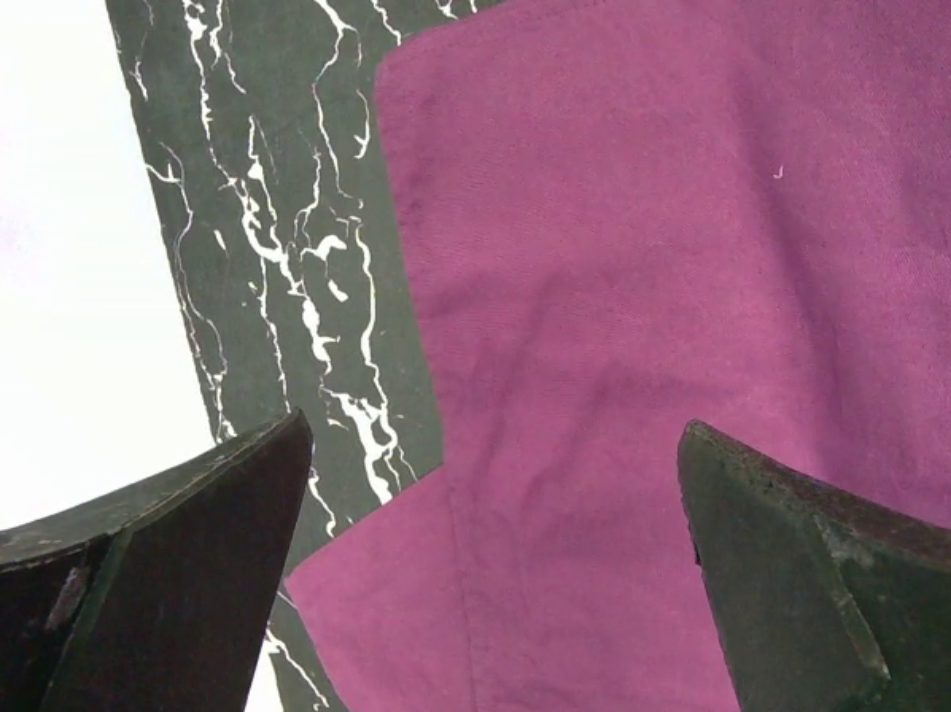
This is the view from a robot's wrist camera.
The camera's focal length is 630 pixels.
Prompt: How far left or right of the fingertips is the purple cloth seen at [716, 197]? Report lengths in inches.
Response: Maybe 3.1 inches right.

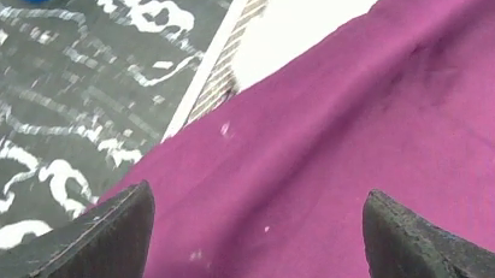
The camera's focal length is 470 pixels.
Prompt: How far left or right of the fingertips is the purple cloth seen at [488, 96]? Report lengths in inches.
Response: Maybe 5.2 inches right.

